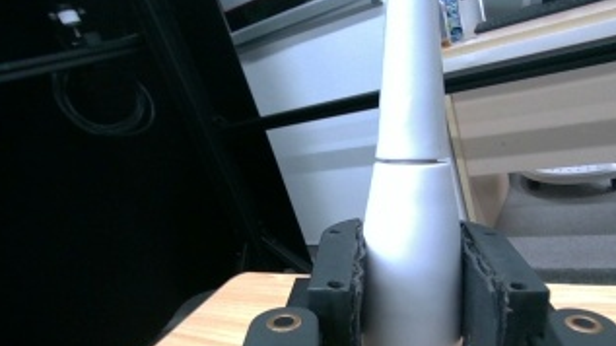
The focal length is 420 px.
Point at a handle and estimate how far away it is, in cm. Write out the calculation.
Position in the image: (410, 288)
Endpoints: (364, 229), (459, 229)
Span in the image = 459 - 364 = 95 px
True span ≈ 2.1 cm
Depth = focal length · true span / span in the image = 420 · 2.1 / 95 = 9.3 cm
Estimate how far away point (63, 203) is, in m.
1.16
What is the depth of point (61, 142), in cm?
116.5
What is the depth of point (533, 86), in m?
1.18
